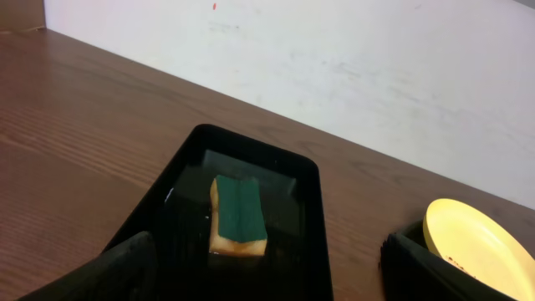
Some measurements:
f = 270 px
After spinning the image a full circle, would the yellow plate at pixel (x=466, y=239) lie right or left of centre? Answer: Right
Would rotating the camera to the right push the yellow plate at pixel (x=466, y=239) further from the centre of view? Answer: No
